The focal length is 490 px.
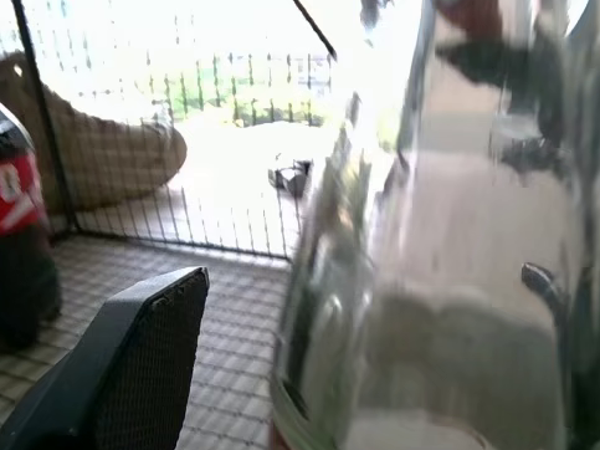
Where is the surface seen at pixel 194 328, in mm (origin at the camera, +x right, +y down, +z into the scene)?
(-19, 19, 90)

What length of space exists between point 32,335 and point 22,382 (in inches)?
1.39

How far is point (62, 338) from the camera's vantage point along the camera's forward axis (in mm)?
261

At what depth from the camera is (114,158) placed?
452 millimetres

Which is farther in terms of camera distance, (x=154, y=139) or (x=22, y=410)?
(x=154, y=139)

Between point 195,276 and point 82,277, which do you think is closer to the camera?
point 195,276

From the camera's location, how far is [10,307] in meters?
0.245

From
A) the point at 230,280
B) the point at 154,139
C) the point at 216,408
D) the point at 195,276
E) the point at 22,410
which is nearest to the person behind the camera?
the point at 22,410

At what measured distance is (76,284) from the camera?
1.046ft

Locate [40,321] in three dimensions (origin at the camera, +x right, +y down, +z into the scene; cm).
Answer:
(-13.4, 5.0, 26.0)

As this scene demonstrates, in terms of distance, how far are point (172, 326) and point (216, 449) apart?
0.430ft

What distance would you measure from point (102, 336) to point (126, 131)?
1.418 feet

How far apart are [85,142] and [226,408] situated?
0.306m

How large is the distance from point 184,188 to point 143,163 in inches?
1.79

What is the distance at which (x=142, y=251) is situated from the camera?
0.369 metres

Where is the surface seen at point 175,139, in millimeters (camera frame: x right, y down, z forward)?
(-125, -86, 511)

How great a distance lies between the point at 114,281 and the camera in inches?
12.72

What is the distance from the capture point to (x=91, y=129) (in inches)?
17.25

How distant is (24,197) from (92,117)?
223 mm

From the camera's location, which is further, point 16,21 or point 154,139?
point 154,139

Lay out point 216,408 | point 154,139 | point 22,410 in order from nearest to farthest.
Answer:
1. point 22,410
2. point 216,408
3. point 154,139

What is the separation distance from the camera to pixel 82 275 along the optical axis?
0.331m

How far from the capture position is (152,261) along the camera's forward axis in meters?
0.351
